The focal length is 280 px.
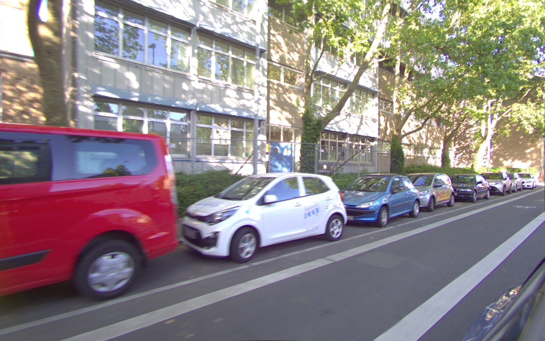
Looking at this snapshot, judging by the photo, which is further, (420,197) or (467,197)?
(467,197)

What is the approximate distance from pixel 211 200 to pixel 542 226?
28.6ft

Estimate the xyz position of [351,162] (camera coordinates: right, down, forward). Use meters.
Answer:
(6.38, -0.33, 21.83)

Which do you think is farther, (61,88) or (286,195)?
(61,88)

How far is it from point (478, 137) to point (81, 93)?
46.0m

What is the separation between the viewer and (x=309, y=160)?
1341cm

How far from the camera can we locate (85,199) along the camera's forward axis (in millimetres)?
3205

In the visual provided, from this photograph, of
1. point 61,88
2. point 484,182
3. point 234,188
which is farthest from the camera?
point 484,182

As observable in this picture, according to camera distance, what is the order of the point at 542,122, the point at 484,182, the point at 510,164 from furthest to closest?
the point at 510,164, the point at 542,122, the point at 484,182

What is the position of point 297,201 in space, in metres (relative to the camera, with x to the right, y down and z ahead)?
(0.56, 0.65, 5.51)

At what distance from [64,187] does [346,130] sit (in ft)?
64.6

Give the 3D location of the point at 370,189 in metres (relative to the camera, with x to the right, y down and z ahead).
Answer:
(2.96, 0.62, 8.25)

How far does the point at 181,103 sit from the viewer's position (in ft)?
41.5

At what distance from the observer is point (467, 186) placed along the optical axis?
1418 centimetres

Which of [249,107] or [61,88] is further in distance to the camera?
[249,107]

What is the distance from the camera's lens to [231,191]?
568 cm

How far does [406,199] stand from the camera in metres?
8.69

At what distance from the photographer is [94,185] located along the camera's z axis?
3.27 m

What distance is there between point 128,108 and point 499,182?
22.1m

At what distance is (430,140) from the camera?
33.5 metres

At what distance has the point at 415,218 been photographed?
887 centimetres

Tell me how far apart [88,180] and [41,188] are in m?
0.44

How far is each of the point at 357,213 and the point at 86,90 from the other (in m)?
10.5
